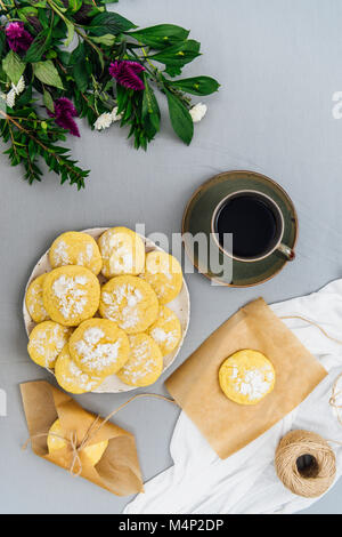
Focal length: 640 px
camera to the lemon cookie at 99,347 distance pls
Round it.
It's about 74 centimetres away.
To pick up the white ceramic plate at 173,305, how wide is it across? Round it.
Best guess: 21 centimetres.
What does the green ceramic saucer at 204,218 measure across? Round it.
Roughly 15 centimetres.
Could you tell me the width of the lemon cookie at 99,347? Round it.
I'd estimate 7 centimetres.
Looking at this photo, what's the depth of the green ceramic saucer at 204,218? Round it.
Roughly 81 centimetres.
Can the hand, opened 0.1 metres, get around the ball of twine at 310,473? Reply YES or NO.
YES
